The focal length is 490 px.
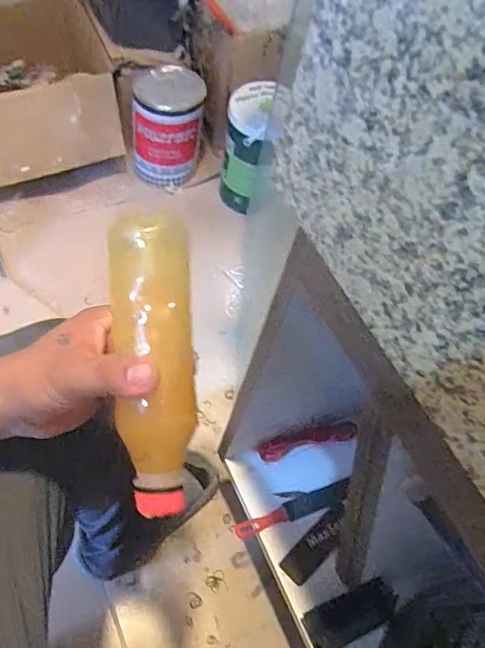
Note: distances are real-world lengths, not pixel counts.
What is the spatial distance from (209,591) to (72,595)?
22.5cm

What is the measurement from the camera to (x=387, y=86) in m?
0.237

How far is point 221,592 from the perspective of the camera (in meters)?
0.763

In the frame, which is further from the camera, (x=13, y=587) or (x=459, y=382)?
(x=13, y=587)

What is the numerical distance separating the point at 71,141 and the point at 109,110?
12.3 centimetres

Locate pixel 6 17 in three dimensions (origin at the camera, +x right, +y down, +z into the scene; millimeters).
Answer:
(-658, -813, 1410)

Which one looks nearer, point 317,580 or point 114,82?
point 317,580

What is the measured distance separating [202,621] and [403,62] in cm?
78.4

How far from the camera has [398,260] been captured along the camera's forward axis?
0.255 metres

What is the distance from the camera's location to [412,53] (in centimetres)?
22.2

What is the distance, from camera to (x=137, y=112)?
1.203m

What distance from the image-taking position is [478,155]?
0.206 meters

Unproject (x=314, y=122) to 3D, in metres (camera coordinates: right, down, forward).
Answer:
(0.033, -0.101, 0.289)

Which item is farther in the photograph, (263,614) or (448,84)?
(263,614)

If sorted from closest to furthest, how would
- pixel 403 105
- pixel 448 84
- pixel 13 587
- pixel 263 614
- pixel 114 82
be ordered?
pixel 448 84 → pixel 403 105 → pixel 13 587 → pixel 263 614 → pixel 114 82

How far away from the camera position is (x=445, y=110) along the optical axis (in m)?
0.215

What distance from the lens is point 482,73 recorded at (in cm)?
19.9

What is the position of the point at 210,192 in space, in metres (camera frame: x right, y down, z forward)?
(-0.099, -0.319, 1.343)

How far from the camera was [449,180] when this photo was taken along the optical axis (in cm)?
22.0

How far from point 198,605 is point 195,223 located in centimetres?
93.7

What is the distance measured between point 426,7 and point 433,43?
0.012 m

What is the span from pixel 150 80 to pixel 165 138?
122 mm

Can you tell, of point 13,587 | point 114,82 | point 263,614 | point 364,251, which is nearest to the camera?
point 364,251
